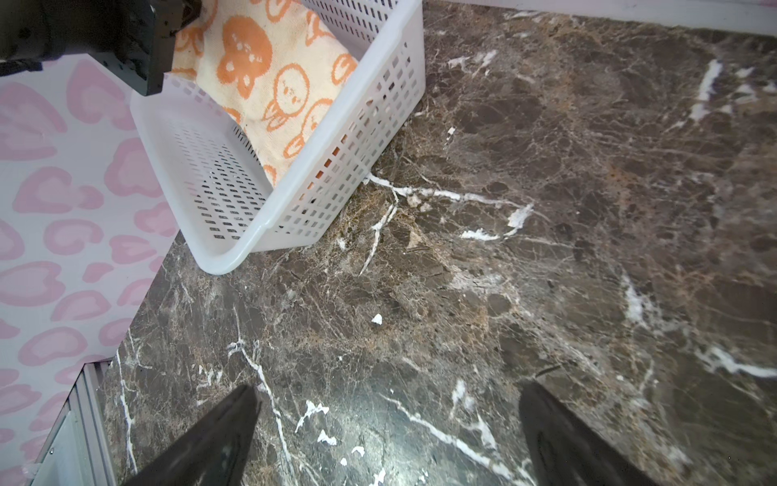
To grab the towel near (260, 53), should the gripper move toward the right or left side of the image? left
If you stood in front of the camera looking at it, would the white basket near (236, 218) be on your right? yes
